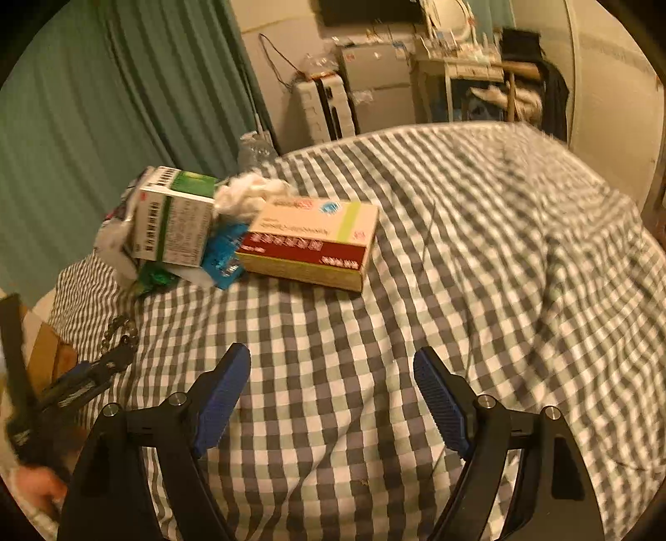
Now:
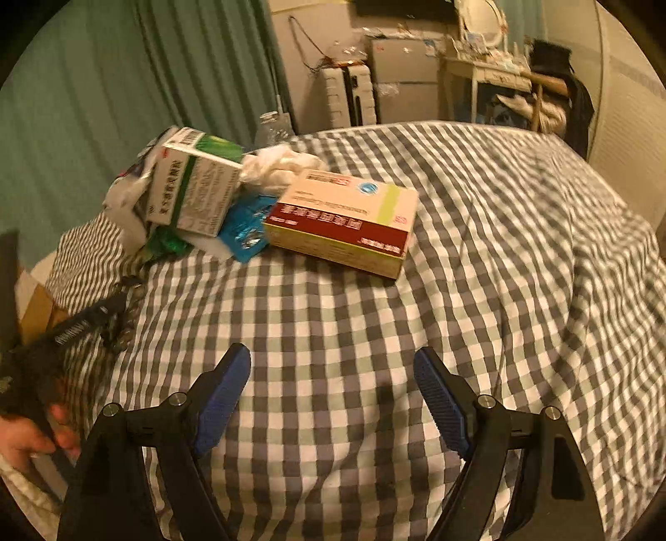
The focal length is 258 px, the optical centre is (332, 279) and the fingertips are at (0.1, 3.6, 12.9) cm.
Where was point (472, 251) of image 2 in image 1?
[435, 254]
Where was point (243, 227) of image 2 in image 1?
[222, 255]
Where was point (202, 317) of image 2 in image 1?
[193, 342]
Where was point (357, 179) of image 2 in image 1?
[320, 200]
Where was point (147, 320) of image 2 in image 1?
[145, 349]
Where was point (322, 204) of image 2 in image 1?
[287, 229]
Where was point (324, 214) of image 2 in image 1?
[288, 239]
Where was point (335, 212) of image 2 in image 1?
[298, 235]
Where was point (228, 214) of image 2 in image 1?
[207, 244]
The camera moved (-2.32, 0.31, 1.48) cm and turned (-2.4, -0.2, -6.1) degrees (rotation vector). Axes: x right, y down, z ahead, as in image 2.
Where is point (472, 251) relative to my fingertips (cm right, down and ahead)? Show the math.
Match in image 1: (435, 254)
Lens distortion: too large to triangulate
Depth ≈ 17.5 cm
Right of the camera ≈ 10.7 cm
Down from the camera ≈ -2.1 cm
From the fingertips = (right, down, depth) - fingertips = (10.7, -2.1, 17.5) - (0.1, 3.6, 12.9) = (10.6, -5.7, 4.6) cm
Would closing now pinch that exact spot? no
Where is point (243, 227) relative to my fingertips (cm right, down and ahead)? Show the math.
Match in image 1: (222, 255)
Lens distortion: too large to triangulate
Depth ≈ 22.4 cm
Right of the camera ≈ -8.2 cm
Down from the camera ≈ -4.8 cm
From the fingertips = (right, down, depth) - fingertips = (-8.2, -4.8, 22.4) - (0.1, 3.6, 12.9) = (-8.3, -8.4, 9.5) cm
Would closing now pinch that exact spot? no
